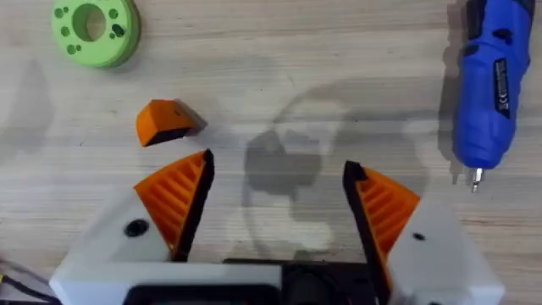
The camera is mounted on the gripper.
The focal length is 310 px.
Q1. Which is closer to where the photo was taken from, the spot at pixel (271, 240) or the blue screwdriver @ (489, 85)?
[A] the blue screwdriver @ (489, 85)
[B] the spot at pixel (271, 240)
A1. [A]

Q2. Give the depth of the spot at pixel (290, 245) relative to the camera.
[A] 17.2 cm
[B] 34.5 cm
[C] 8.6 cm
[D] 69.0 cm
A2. [B]

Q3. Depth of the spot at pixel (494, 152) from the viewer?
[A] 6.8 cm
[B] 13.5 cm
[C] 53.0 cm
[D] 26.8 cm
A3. [D]

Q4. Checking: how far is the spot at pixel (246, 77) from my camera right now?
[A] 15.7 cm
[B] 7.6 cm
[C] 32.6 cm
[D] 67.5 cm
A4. [C]

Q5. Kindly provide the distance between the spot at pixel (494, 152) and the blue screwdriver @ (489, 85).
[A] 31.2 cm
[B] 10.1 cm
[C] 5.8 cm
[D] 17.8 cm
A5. [C]

